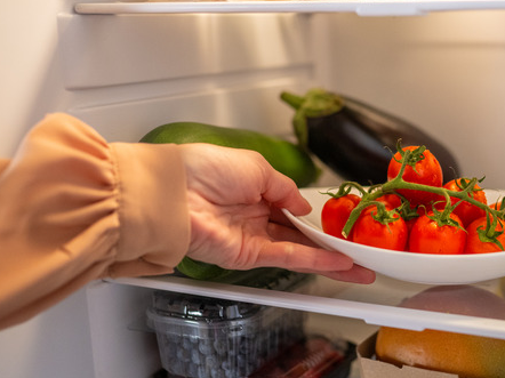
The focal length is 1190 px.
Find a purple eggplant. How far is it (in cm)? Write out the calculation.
Location: (358, 136)
Edge pixels: (280, 97), (458, 170)
Span in pixels = √((458 - 280)² + (170 - 97)²) = 192 px
Actual span ≈ 16.9 cm
Depth = focal length × actual span / span in pixels = 1190 × 16.9 / 192 = 104.7 cm
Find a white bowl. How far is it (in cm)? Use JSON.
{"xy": [464, 266], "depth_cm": 83.9}
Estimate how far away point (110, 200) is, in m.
0.793
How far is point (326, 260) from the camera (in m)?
0.863
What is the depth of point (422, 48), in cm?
111.4
